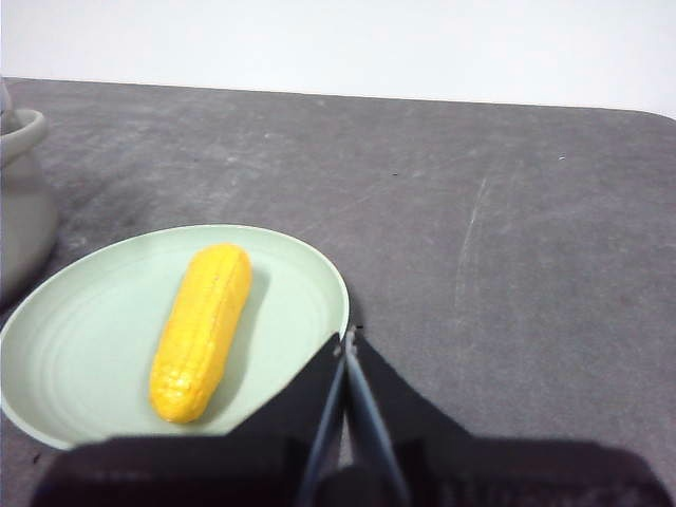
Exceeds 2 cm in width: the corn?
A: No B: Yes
B: Yes
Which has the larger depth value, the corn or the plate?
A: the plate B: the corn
A: the plate
